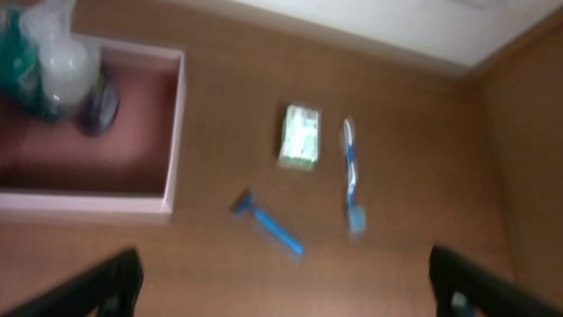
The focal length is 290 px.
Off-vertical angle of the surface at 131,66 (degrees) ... 2
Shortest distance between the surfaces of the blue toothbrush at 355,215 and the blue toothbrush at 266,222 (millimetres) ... 85
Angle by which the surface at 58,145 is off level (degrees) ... 0
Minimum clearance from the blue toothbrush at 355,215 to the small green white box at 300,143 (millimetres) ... 56
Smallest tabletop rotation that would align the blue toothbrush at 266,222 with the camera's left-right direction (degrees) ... 44
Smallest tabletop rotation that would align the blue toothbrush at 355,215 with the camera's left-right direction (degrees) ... 88
